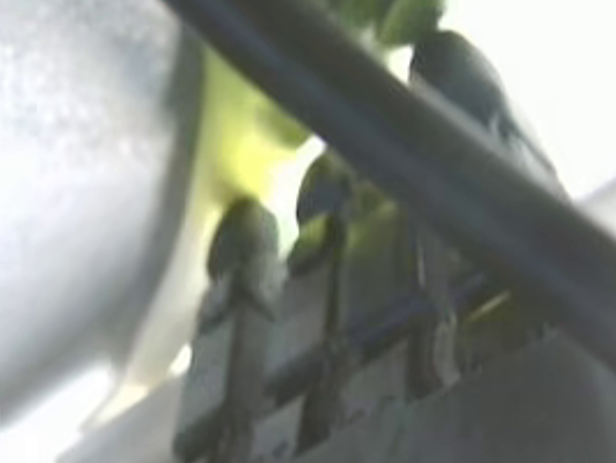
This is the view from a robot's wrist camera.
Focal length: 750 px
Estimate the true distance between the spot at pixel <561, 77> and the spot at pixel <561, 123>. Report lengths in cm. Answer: I get 5.1 cm.
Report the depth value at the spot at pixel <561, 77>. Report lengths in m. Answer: Around 0.285 m.
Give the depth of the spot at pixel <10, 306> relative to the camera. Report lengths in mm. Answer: 234 mm, roughly.
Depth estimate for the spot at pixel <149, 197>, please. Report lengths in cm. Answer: Approximately 21.5 cm.
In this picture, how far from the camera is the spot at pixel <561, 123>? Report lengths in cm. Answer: 33.2 cm or so.
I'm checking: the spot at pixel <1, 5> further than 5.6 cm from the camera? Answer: yes
